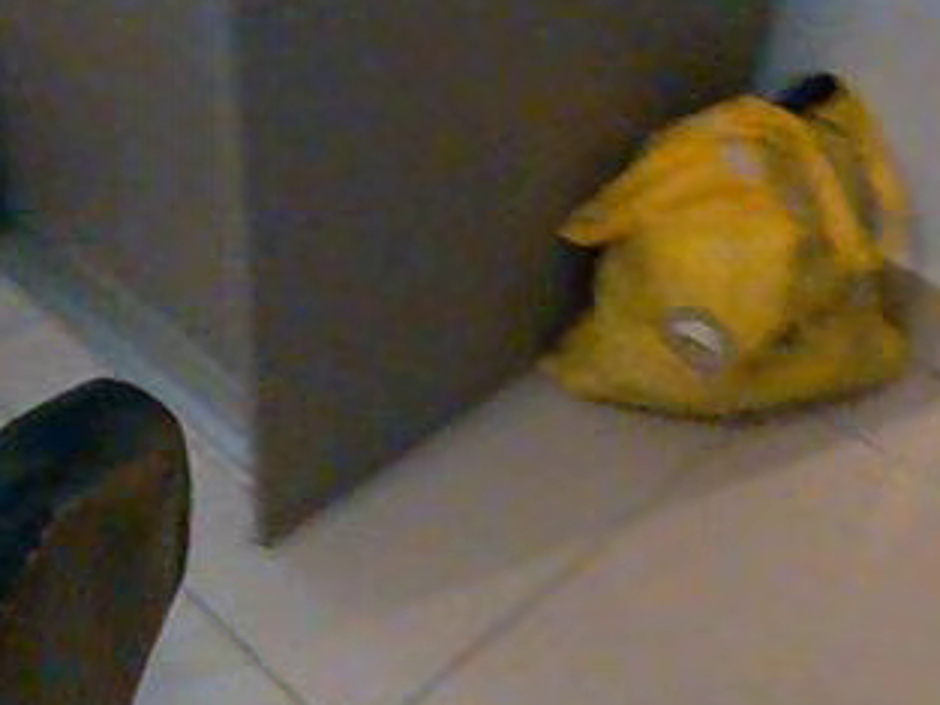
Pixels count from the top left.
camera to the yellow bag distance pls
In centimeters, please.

Around 91.1 cm.

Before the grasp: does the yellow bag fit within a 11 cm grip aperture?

No.

